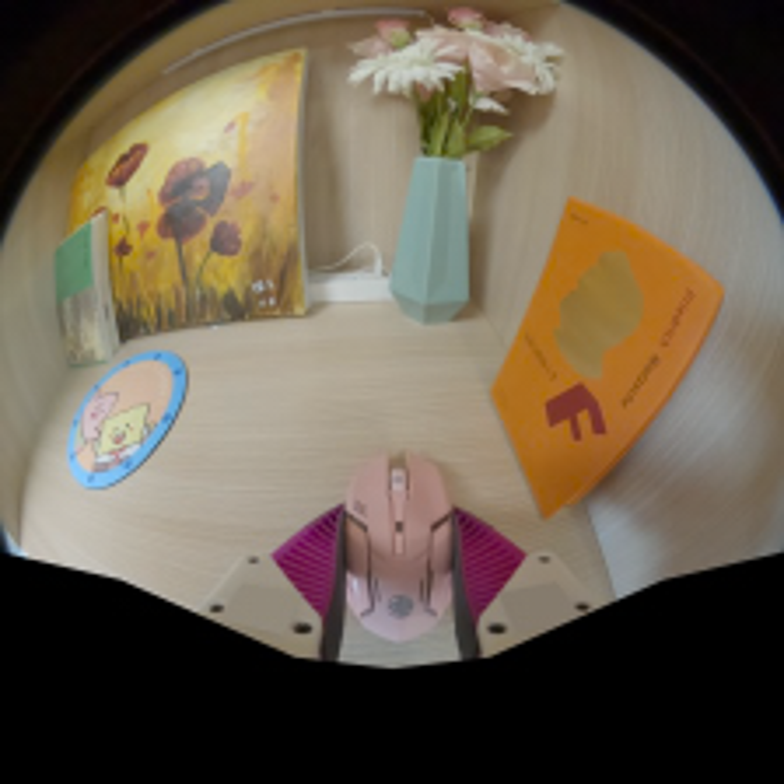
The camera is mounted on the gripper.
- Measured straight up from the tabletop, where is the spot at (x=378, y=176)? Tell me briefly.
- The spot at (x=378, y=176) is 0.168 m above the tabletop.
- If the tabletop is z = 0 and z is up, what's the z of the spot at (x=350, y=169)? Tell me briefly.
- Measured up from the tabletop, the spot at (x=350, y=169) is at 0.179 m.
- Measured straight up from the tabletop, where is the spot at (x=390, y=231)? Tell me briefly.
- The spot at (x=390, y=231) is 0.082 m above the tabletop.
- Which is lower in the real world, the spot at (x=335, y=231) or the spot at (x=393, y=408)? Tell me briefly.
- The one that's lower is the spot at (x=393, y=408).
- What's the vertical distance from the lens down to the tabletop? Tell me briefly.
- The lens's height over the tabletop is 0.197 m.
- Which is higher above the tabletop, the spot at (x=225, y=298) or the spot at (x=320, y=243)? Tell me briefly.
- The one that's higher is the spot at (x=320, y=243).
